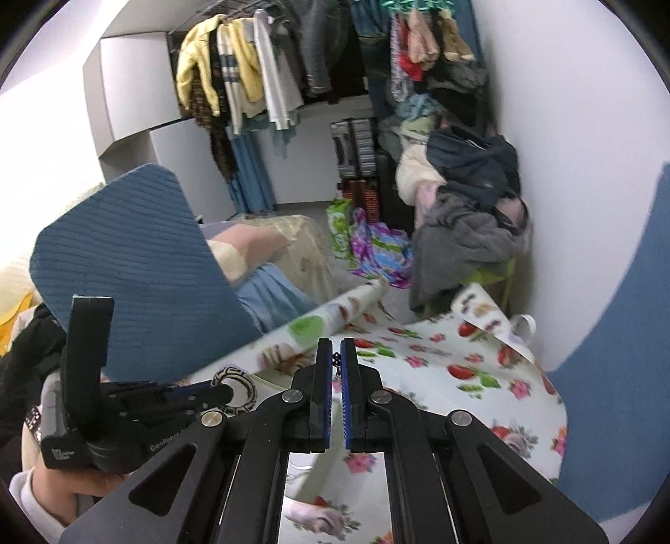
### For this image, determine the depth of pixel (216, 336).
The picture puts pixel (216, 336) at a depth of 52.2 cm.

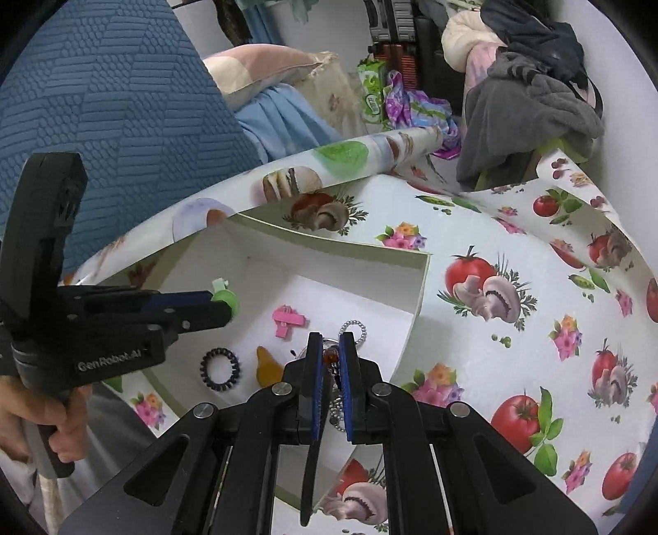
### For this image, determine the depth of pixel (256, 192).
The picture puts pixel (256, 192) at a depth of 24.4 cm.

